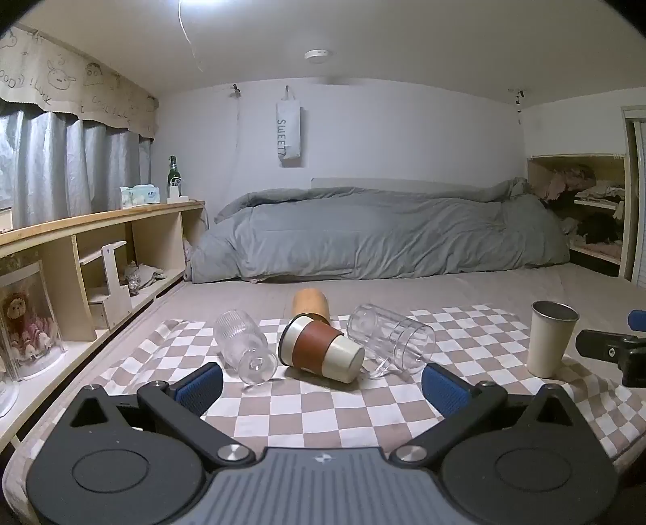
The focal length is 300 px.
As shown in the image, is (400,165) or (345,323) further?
(400,165)

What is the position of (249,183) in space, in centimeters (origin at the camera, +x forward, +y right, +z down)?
(144.3, -37.9, -56.7)

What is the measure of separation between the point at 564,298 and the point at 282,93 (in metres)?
1.58

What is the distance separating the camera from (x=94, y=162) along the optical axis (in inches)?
33.61

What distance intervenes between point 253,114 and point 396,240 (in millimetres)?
975

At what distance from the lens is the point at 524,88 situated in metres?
1.07

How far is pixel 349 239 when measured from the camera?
119.3 centimetres

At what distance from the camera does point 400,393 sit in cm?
38.0

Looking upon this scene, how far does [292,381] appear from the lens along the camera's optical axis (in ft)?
1.36

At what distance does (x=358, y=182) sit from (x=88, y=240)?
126.7 cm

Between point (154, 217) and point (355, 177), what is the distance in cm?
100.2

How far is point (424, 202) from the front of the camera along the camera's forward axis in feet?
4.60

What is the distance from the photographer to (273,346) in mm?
499

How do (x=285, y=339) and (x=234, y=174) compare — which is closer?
(x=285, y=339)

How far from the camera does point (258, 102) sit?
1.30 metres

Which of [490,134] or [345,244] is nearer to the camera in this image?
[345,244]

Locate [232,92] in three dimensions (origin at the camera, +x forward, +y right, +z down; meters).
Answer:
(1.269, -0.479, -1.062)

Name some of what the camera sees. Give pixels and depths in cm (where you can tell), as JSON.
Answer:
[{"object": "brown sleeve", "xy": [321, 349], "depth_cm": 39.7}, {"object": "checkered cloth", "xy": [307, 408], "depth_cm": 35.7}, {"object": "cream metal cup", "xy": [549, 339], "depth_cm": 34.0}, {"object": "wooden tan cup", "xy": [311, 309]}, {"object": "clear glass mug", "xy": [390, 341]}, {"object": "open clothes shelf", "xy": [586, 210]}]
